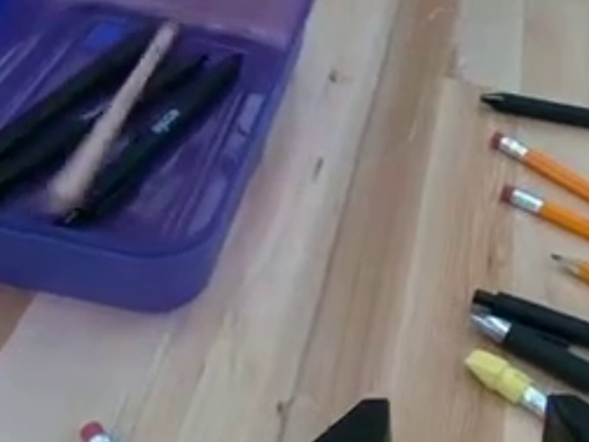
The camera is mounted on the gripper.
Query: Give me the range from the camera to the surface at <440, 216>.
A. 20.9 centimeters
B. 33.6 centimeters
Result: B
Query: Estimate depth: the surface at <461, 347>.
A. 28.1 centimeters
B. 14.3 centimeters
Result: A
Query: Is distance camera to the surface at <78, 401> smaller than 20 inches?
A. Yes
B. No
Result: A
